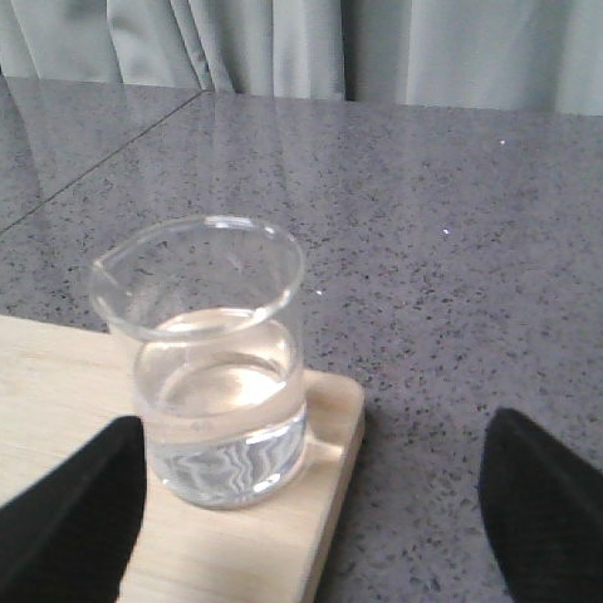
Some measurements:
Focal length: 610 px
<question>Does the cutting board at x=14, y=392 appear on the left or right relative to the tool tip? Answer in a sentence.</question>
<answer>Measured against the claw, the cutting board at x=14, y=392 lies left.</answer>
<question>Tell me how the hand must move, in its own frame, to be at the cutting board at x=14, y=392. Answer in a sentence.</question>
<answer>Measured from the fingertips in the end effector's frame, the cutting board at x=14, y=392 lies 3.8 inches left, 1.1 inches down and 2.9 inches forward.</answer>
